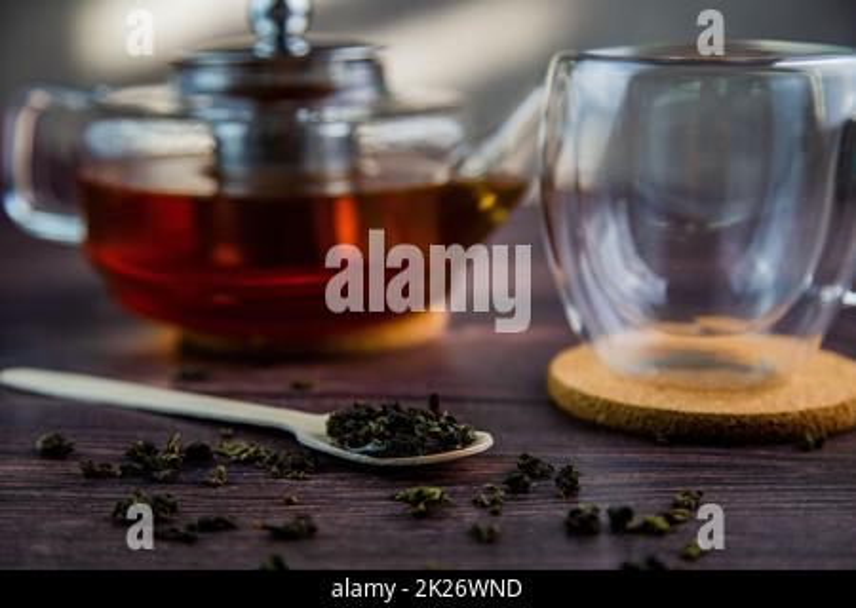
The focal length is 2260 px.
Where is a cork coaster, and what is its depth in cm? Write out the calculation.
Position in the image: (335, 342)
Endpoints: (183, 346), (446, 327)
Span in pixels = sqrt((446 - 183)^2 + (346 - 327)^2) = 264 px
Real span ≈ 9.0 cm
Depth = focal length * real span / span in pixels = 2260 * 9.0 / 264 = 77.0 cm
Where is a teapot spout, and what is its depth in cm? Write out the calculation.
Position in the image: (510, 143)
Endpoints: (472, 177), (543, 86)
Span in pixels = sqrt((543 - 472)^2 + (177 - 86)^2) = 115 px
Real span ≈ 3.9 cm
Depth = focal length * real span / span in pixels = 2260 * 3.9 / 115 = 76.6 cm
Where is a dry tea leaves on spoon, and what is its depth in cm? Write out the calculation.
Position in the image: (398, 430)
Endpoints: (328, 428), (474, 434)
Span in pixels = sqrt((474 - 328)^2 + (434 - 428)^2) = 146 px
Real span ≈ 4.2 cm
Depth = focal length * real span / span in pixels = 2260 * 4.2 / 146 = 65.0 cm
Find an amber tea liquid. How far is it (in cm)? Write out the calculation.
Position in the image: (263, 238)
Endpoints: (88, 253), (503, 219)
Span in pixels = sqrt((503 - 88)^2 + (253 - 219)^2) = 416 px
Real span ≈ 13.6 cm
Depth = focal length * real span / span in pixels = 2260 * 13.6 / 416 = 73.9 cm
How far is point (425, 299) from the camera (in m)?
0.756
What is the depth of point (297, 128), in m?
0.739
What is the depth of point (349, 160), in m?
0.750
